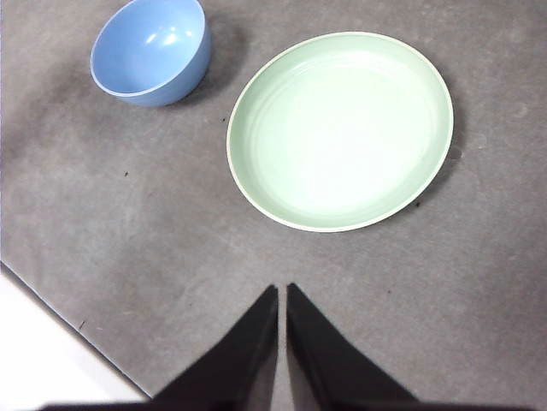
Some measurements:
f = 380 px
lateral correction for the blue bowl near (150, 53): left
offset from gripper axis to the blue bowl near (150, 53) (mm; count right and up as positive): (-154, 73)
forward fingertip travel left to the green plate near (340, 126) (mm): 263
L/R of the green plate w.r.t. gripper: right
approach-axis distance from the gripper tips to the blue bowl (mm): 389
